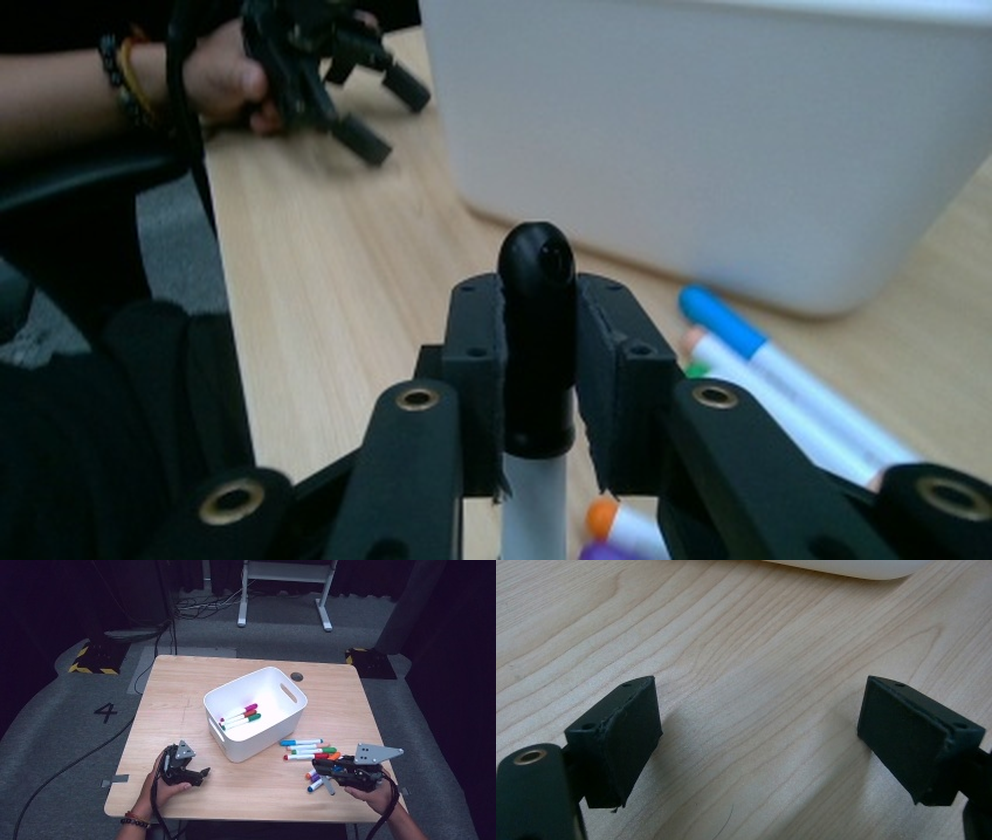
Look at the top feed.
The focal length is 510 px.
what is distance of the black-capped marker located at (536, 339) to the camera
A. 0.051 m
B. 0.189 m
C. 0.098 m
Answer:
C
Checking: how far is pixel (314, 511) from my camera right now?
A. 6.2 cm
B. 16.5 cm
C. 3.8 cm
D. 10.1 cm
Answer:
A
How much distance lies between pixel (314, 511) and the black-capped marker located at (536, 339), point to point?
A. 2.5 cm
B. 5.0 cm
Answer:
B
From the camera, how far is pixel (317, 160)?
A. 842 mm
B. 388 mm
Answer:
B
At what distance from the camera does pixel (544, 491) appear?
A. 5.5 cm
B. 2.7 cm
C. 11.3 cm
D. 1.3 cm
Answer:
C
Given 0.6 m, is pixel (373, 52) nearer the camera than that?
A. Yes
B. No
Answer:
A
